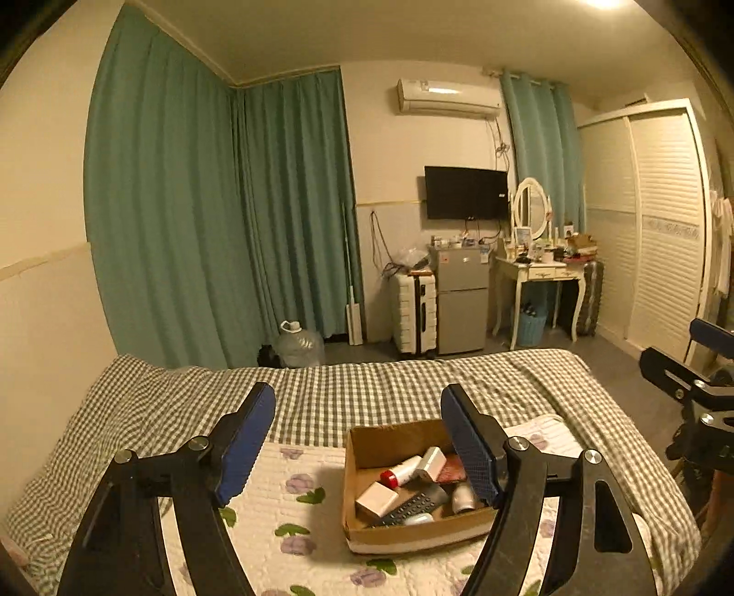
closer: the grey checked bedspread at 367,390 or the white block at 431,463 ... the white block
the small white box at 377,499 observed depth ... 37cm
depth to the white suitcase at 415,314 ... 194cm
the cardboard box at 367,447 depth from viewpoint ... 43cm
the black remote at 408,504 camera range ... 35cm
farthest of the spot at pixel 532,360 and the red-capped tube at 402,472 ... the spot at pixel 532,360
